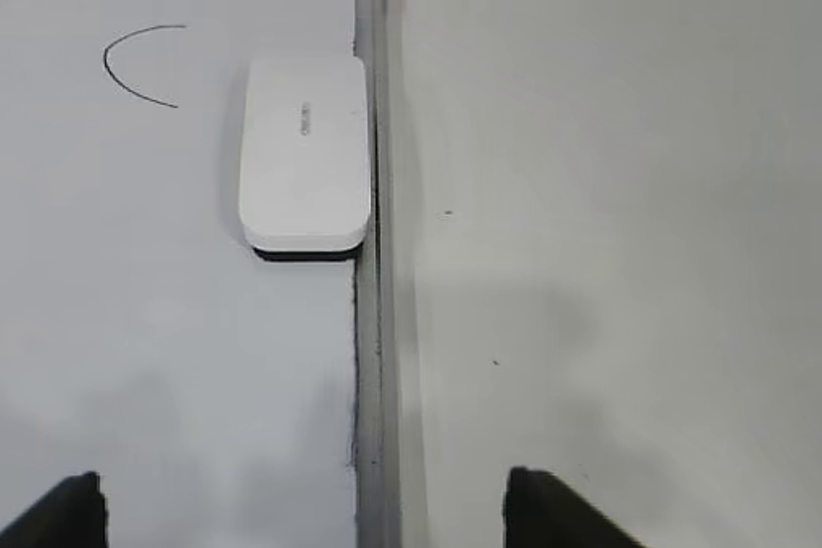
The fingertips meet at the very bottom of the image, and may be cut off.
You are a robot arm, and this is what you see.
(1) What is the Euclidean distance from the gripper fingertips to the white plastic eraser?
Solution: about 11.1 inches
